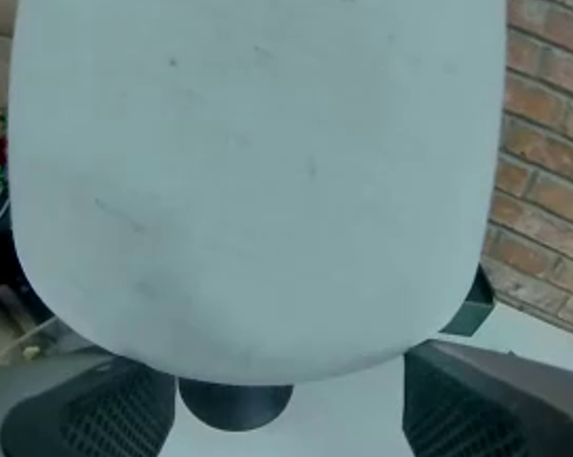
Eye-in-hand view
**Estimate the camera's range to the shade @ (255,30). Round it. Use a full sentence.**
The camera sees the shade @ (255,30) at a depth of 4 cm.

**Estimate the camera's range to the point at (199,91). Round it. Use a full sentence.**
The camera sees the point at (199,91) at a depth of 5 cm.

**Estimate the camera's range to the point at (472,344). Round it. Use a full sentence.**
The camera sees the point at (472,344) at a depth of 44 cm.

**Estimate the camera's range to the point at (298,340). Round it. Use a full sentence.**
The camera sees the point at (298,340) at a depth of 7 cm.

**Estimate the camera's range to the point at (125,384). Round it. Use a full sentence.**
The camera sees the point at (125,384) at a depth of 7 cm.

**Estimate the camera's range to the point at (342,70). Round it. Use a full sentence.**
The camera sees the point at (342,70) at a depth of 5 cm.

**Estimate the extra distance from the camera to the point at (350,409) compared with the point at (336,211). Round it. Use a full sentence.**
Taking the point at (336,211) as the reference, the point at (350,409) is farther away by 28 cm.

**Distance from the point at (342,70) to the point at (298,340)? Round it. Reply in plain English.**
Straight-line distance, the point at (298,340) to the point at (342,70): 5 cm.

